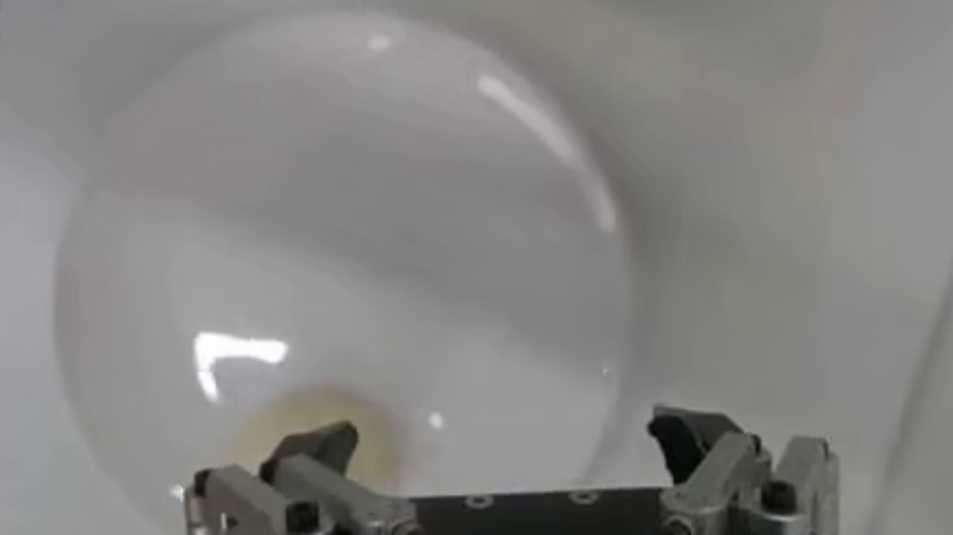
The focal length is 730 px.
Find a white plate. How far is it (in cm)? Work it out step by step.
Location: (346, 256)
Opposite edges: (57, 294), (622, 230)
Span in the image = √((622 - 57)² + (294 - 230)²) = 569 px
Physical span ≈ 31.6 cm
Distance from the camera = focal length · physical span / span in the image = 730 · 31.6 / 569 = 40.5 cm
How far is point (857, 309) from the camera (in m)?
0.467
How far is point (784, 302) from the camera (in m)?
0.460
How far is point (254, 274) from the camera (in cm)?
40.6
